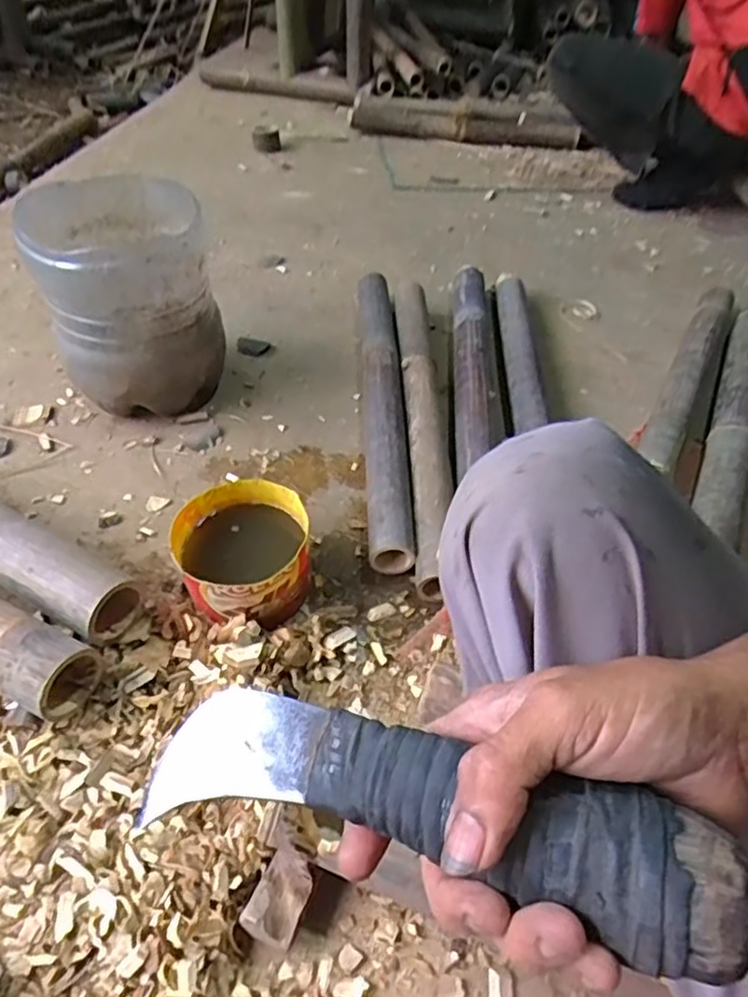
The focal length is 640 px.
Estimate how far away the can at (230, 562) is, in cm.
76.1
